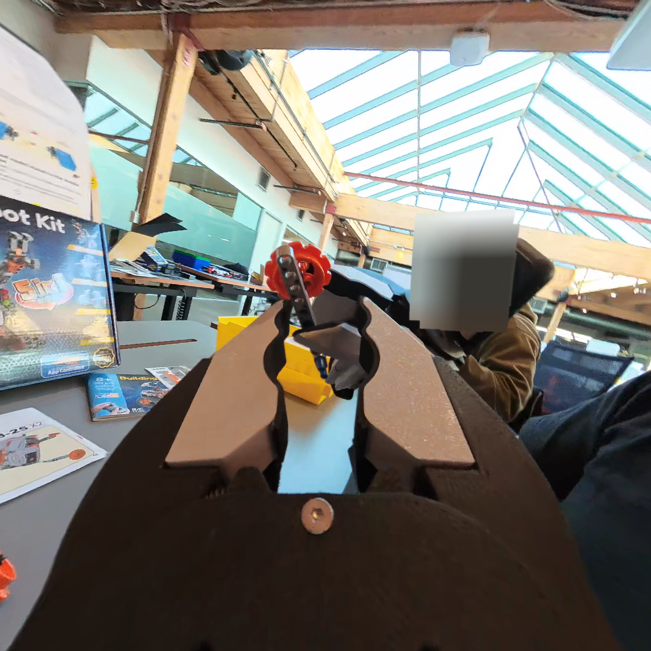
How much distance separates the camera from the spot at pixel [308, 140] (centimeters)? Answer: around 496 cm
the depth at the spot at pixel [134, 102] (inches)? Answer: around 139 in
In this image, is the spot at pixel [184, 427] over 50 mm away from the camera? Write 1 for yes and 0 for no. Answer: 1
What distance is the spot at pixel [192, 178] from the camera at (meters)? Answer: around 4.75 m
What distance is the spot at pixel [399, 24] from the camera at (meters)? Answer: around 1.97 m
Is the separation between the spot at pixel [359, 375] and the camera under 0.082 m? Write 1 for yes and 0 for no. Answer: 0
